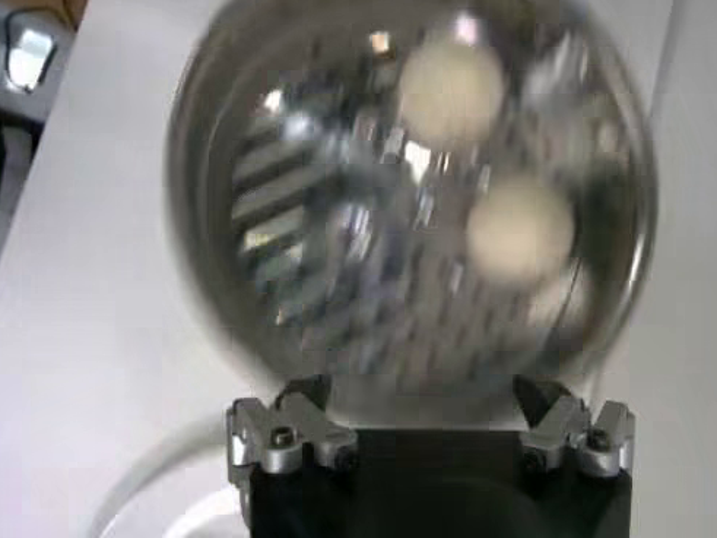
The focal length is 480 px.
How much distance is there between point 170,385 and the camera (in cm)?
45.3

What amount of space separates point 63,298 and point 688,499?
2.194 feet

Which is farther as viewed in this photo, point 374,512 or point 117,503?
point 117,503

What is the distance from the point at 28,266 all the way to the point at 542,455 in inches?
18.17

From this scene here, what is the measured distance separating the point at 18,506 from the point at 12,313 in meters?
0.17

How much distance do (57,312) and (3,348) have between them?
51mm

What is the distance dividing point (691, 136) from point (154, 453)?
0.66m

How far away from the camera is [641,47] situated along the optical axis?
53.0 centimetres

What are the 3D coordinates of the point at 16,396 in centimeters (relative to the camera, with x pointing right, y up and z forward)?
(-29.4, -11.1, 43.8)

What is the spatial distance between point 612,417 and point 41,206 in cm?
47.8

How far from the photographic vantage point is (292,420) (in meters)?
0.16

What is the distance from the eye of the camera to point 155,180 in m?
0.46

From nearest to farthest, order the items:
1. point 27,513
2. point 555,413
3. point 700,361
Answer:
point 555,413, point 27,513, point 700,361

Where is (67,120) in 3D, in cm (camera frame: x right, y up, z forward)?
(-25.9, 13.3, 45.1)

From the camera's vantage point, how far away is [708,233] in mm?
520

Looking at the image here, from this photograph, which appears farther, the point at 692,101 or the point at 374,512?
the point at 692,101

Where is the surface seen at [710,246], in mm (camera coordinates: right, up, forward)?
(410, 26, 519)

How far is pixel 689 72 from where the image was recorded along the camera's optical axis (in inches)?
20.46

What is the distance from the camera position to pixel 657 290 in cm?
50.6

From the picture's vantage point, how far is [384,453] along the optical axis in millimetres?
154

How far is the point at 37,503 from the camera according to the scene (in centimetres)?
43.6

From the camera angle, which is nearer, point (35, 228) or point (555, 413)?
point (555, 413)

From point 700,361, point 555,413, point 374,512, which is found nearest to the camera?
point 374,512
